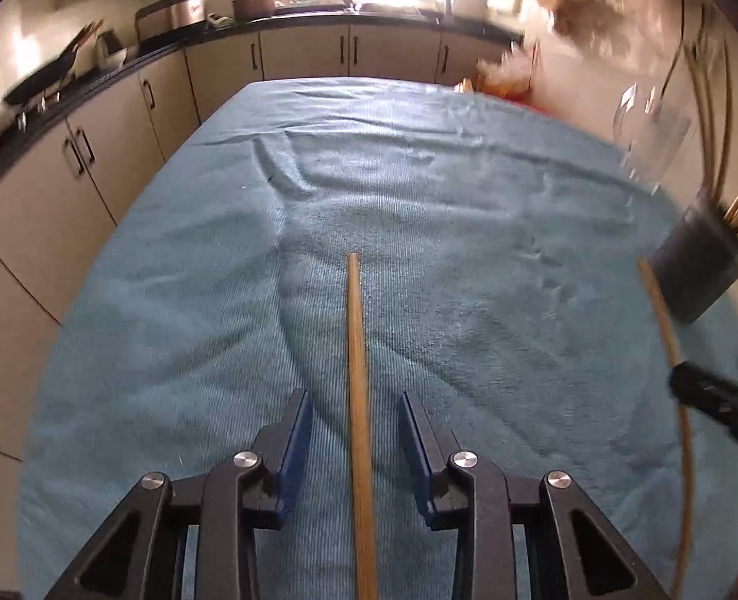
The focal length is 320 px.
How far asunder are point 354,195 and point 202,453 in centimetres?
17.6

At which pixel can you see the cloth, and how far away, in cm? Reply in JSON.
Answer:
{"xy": [329, 378], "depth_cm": 13.2}

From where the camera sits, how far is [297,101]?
0.32 meters

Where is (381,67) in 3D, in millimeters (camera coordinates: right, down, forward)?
(63, -971, 1063)

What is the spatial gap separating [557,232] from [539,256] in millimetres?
42

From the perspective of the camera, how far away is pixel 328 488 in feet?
0.34

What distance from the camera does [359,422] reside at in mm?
118

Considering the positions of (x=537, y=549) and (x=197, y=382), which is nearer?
(x=537, y=549)

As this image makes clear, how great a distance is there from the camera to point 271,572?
81 mm

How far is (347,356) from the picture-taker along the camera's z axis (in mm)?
139

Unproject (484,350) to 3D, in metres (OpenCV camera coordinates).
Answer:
(0.057, 0.024, 0.146)

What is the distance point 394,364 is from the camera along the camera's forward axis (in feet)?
0.45

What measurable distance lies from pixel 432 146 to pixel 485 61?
1080mm

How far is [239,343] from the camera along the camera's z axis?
0.455ft

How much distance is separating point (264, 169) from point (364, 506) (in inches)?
9.08

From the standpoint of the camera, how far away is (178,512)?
58 mm

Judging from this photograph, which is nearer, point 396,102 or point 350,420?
point 350,420
